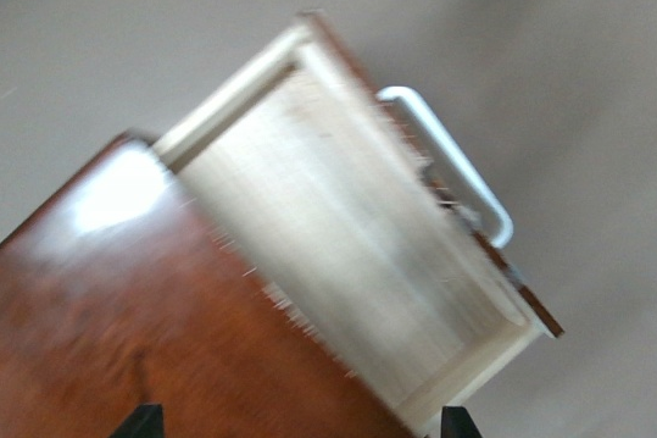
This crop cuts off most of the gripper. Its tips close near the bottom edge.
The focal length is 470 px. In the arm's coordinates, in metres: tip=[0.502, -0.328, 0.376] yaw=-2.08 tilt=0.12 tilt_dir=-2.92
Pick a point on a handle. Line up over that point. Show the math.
Handle: at (460, 175)
Spot straight below the gripper: (298, 256)
Error right in the picture ≈ 0.149 m
Error up in the picture ≈ 0.069 m
Picture right, in the arm's axes = (cos(yaw), sin(yaw)) = (cos(-2.08), sin(-2.08)) = (-0.487, -0.873)
Picture up, in the arm's axes = (-sin(yaw), cos(yaw)) = (0.873, -0.487)
Move = error right × picture right + error up × picture up = 0.149 × (-0.487, -0.873) + 0.069 × (0.873, -0.487) = (-0.012, -0.164) m
New position = tip + move = (0.502, -0.328) + (-0.012, -0.164) = (0.490, -0.492) m
Distance to move = √((-0.012)² + (-0.164)²) = 0.164 m
Lined up before the move (within 0.02 m)? 0.164 ≥ 0.02, so no
